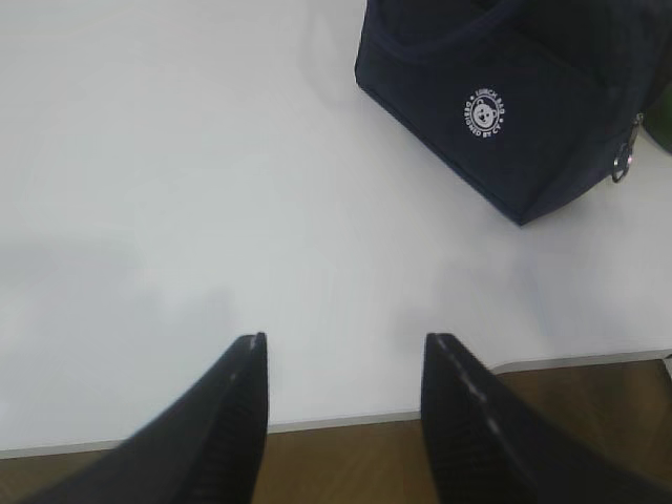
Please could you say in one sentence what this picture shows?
A dark navy lunch bag with a round printed badge sits on a white tabletop, with two dark gripper fingers reaching in from the bottom of the view.
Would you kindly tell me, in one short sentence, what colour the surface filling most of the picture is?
It is white.
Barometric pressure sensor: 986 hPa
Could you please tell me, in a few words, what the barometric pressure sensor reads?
It reads 986 hPa.
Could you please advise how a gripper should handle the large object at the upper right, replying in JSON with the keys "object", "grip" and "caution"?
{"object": "lunch bag", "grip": "pinch a fold of the fabric gently but firmly and lift slowly", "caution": "keep it upright, as there may be something inside, and avoid pulling on the small dangling part at its side"}
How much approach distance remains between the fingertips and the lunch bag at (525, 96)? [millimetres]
approximately 216mm
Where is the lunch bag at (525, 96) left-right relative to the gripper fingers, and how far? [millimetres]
right by 107mm
